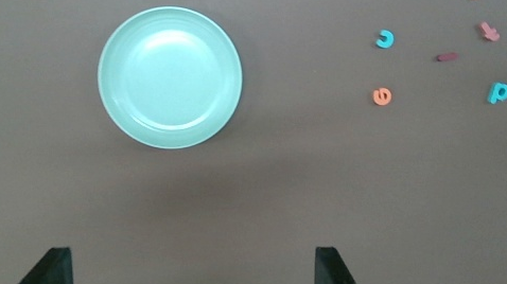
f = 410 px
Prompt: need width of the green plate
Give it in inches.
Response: 7.8 inches

